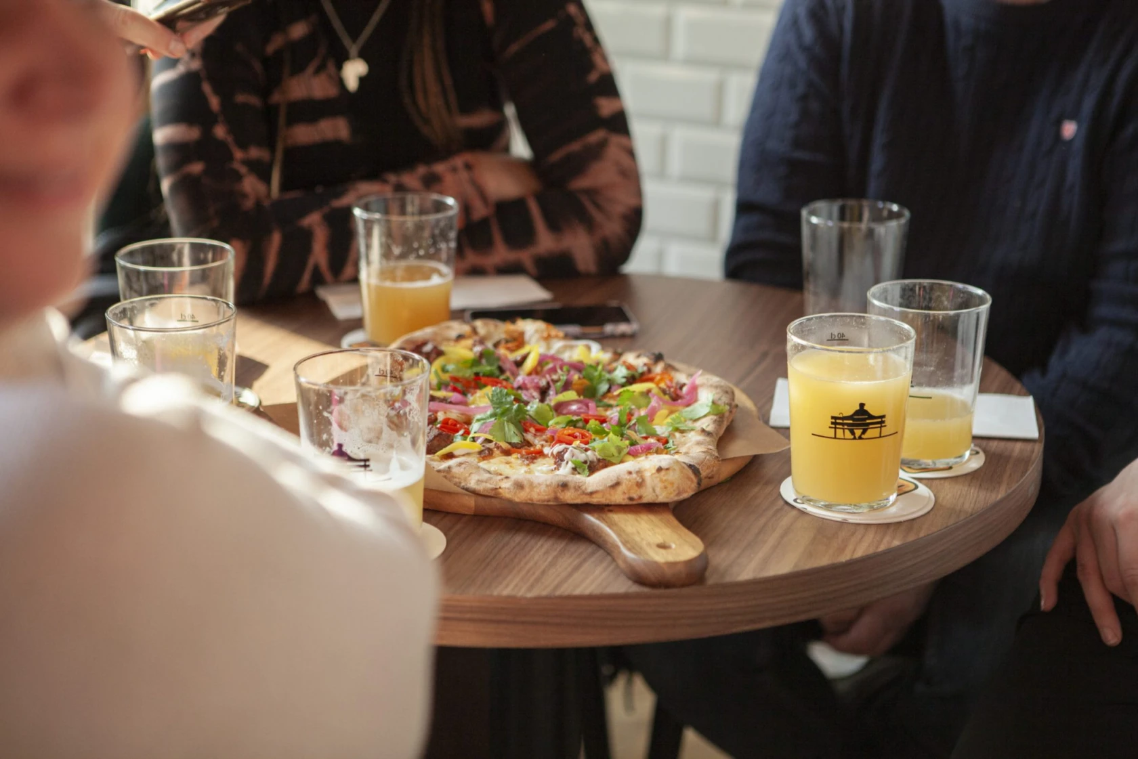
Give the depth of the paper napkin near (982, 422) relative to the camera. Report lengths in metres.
1.168 m
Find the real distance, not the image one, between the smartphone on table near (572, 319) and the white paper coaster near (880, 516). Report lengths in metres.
0.404 m
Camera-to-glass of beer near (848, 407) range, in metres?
1.025 m
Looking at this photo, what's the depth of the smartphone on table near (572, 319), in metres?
1.364 m
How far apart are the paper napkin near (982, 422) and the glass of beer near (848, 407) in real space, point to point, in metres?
0.183 m
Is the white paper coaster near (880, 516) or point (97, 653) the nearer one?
point (97, 653)
